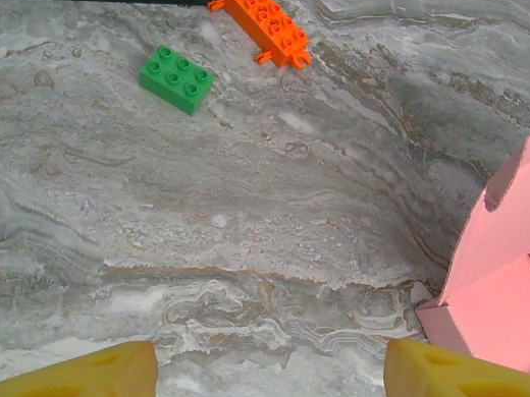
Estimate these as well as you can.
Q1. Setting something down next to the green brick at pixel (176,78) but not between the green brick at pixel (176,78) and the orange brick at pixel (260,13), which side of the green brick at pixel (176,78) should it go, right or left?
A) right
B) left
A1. B) left

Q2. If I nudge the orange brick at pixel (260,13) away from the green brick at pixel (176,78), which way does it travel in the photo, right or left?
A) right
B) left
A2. A) right

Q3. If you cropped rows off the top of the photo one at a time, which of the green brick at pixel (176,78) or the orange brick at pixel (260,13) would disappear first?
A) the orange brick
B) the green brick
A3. A) the orange brick

